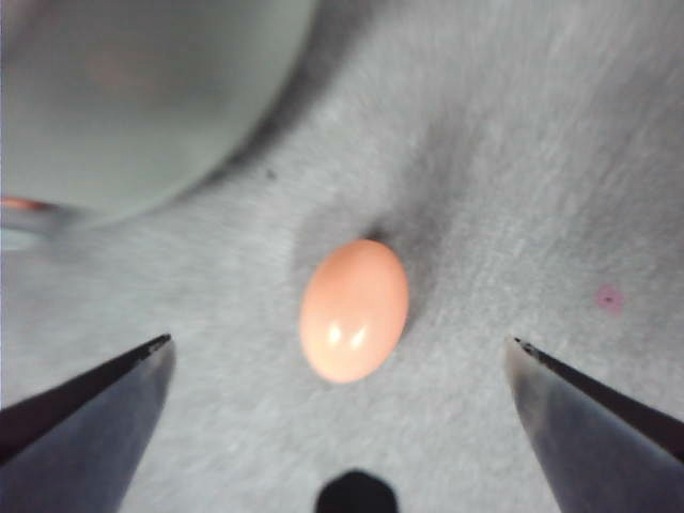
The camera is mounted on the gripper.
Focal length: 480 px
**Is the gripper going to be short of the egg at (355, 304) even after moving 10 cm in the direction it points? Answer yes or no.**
no

